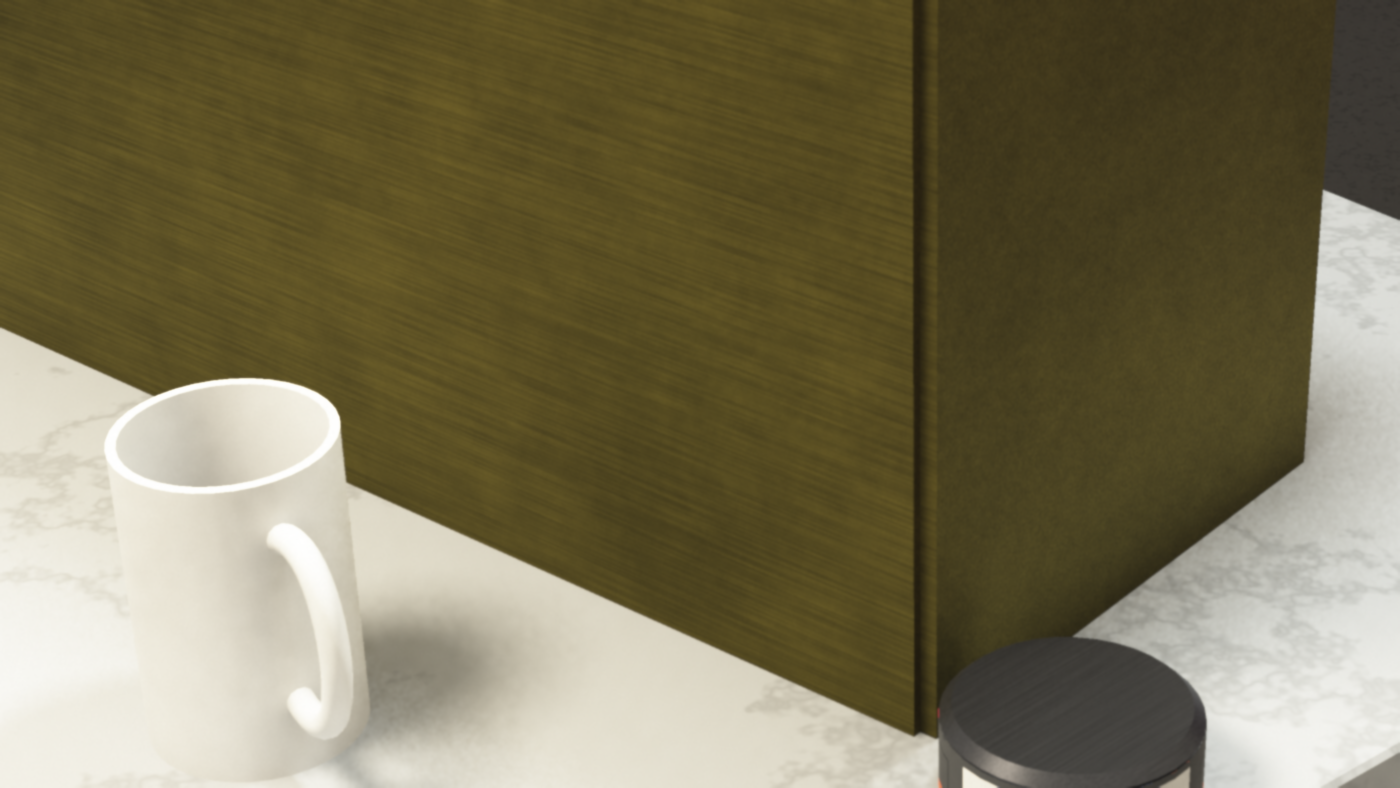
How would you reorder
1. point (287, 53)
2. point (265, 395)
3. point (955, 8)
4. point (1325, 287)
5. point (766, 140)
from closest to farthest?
point (955, 8) → point (766, 140) → point (265, 395) → point (287, 53) → point (1325, 287)

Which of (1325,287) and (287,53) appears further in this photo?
(1325,287)

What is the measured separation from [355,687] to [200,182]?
9.67 inches

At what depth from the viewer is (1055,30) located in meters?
0.911

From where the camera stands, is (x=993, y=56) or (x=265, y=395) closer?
(x=993, y=56)

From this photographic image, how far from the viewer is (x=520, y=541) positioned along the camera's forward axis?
108.8cm

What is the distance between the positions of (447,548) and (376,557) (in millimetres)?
27

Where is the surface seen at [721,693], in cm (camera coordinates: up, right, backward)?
(-10.3, 0.7, -101.1)

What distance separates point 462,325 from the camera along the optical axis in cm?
106.1

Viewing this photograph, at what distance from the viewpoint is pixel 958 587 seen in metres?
0.964

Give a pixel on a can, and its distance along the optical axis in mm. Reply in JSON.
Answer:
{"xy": [1070, 720], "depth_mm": 928}

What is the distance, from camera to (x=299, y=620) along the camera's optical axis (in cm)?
95.4

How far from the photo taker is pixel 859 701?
99.5 cm

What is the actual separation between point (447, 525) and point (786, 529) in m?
0.179

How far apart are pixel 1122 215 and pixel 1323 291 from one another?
1.034 feet

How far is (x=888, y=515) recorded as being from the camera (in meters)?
0.951

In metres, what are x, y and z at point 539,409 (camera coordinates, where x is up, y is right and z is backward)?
(-0.006, -0.057, -1.050)

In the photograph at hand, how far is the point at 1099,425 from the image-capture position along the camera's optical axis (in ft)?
3.296
